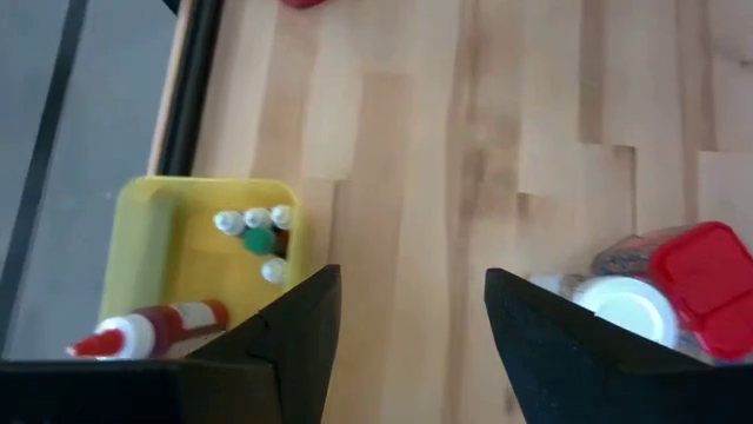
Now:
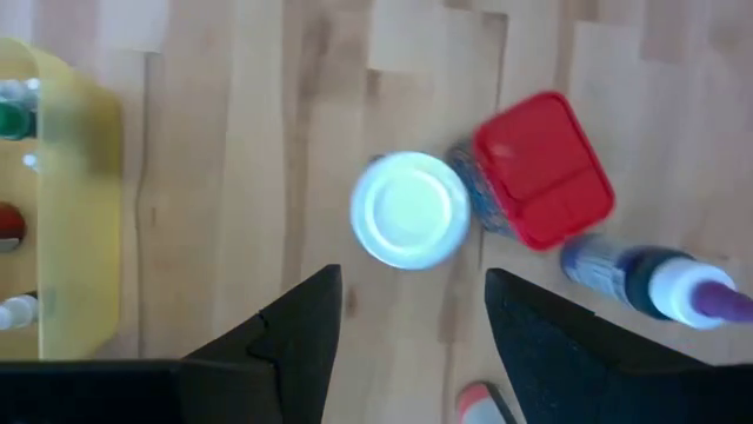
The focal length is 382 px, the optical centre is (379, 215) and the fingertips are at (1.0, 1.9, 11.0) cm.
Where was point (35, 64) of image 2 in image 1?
[291, 199]
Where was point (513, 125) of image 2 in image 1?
[687, 251]
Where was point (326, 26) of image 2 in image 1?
[482, 158]
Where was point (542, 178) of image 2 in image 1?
[722, 296]
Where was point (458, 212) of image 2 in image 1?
[669, 328]
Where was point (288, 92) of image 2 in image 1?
[451, 210]
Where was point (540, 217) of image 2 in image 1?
[723, 329]
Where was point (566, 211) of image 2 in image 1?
[746, 324]
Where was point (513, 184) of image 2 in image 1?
[694, 300]
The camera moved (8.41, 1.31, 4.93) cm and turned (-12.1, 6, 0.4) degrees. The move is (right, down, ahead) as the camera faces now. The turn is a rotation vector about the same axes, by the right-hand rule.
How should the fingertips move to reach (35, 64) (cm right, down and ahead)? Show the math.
In image 1: (291, 199)
Lens distortion: small
With the camera's turn undone = (291, 199) rotated by (12.1, -6, -0.4) degrees = (243, 115)
Disparity in x = 243 - 35 = 208 px
Pixels from centre = 243 - 379 = -136 px
Depth = (focal length * move right - pixels from centre * move ahead) / disparity = (382 * 8.41 - (-136) * 4.93) / 208 = (3212.62 - (-670.48)) / 208 = 3883.1 / 208 = 18.7 cm
Right of the camera ~ -17.0 cm
Down from the camera ~ -7.5 cm
Offset = (right, down, depth) - fingertips = (-17.0, -7.5, 18.7) - (1.0, 1.9, 11.0) = (-18.0, -9.4, 7.7) cm
Between the fingers? no
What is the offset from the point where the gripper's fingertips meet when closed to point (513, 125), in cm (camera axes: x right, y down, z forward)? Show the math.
In image 1: (687, 251)
Lens distortion: small
With the camera's turn undone = (687, 251) rotated by (12.1, -6, -0.4) degrees = (627, 168)
Disparity in x = 627 - 513 = 114 px
Pixels from centre = 627 - 379 = 248 px
Depth = (focal length * move right - pixels from centre * move ahead) / disparity = (382 * 8.41 - 248 * 4.93) / 114 = (3212.62 - 1222.64) / 114 = 1989.98 / 114 = 17.5 cm
Right of the camera = (x - centre x) * depth / focal length = (513 - 379) * 17.5 / 382 = 6.1 cm
Down from the camera = (y - centre y) * depth / focal length = (125 - 215) * 17.5 / 382 = -4.1 cm
Offset = (right, down, depth) - fingertips = (6.1, -4.1, 17.5) - (1.0, 1.9, 11.0) = (5.1, -6.0, 6.5) cm
Between the fingers? no
